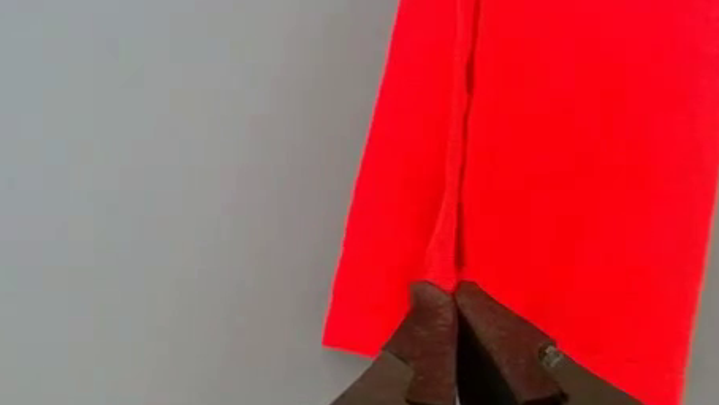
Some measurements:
Looking through the camera, pixel (486, 336) is about 77 mm away.
Measured point to point, pixel (73, 48) and pixel (339, 220) are 118 mm apart.
When pixel (132, 329) and pixel (493, 374) are compared by camera distance, the farther is pixel (132, 329).
The range from the camera to pixel (15, 333) is 172 mm.
Looking through the camera, pixel (339, 220) is about 177 mm away.
Measured from the camera, pixel (73, 48) is 198 mm away.
The z-distance from the camera to pixel (653, 364) is 157 mm.
